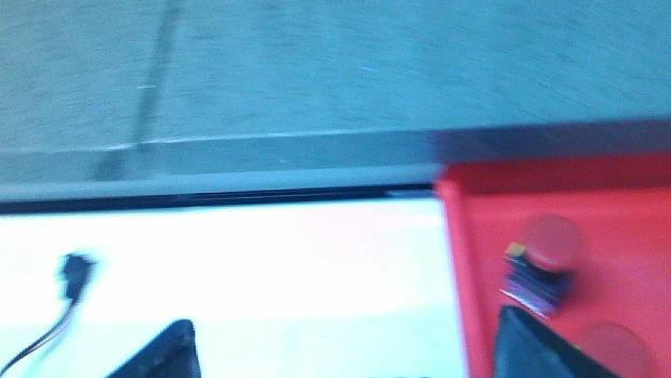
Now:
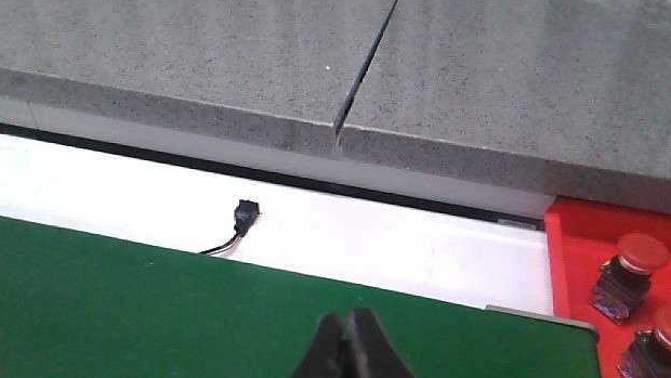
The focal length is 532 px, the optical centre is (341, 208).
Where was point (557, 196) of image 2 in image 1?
[445, 162]
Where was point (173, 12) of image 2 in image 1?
out of view
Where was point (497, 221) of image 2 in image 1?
[386, 196]
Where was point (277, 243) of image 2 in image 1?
[119, 302]
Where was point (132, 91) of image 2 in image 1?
out of view
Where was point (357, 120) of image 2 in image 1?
[161, 130]
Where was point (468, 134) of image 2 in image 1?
[312, 115]
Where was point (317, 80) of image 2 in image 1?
[110, 72]
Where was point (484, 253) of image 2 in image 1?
[373, 249]
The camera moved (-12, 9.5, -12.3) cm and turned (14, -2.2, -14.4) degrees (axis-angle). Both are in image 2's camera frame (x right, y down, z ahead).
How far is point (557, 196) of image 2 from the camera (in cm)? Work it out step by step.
In image 1: (445, 162)
Lens distortion: small
Corrected for the turn = (445, 162) rotated by (-14, 2.2, 14.4) degrees = (460, 322)
Shift in y = 322 - 196 = 126 px
Pixels from centre = 322 - 208 = 114 px
Depth = (focal length · move down - pixels from centre · move ahead) / shift = (532 · 9.5 - 114 · (-12.3)) / 126 = (5054 - (-1402.2)) / 126 = 6456.2 / 126 = 51.2 cm
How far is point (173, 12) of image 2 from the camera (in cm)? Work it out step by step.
In image 1: out of view, so can't triangulate
Depth ≈ 67.9 cm
